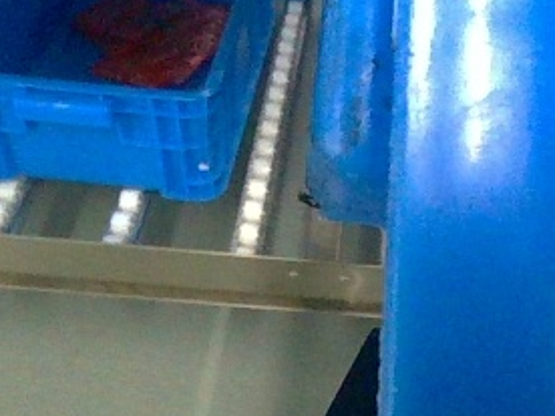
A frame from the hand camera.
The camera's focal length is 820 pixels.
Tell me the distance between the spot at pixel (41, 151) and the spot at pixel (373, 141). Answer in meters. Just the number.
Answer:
0.923
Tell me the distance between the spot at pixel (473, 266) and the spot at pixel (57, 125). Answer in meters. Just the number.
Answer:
0.901
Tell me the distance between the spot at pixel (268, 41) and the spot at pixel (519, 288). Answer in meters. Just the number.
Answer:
1.189
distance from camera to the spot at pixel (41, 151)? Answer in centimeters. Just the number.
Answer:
96.0
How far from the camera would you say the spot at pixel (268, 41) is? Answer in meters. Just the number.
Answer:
1.224
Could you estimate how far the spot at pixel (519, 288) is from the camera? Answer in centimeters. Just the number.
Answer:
6.4
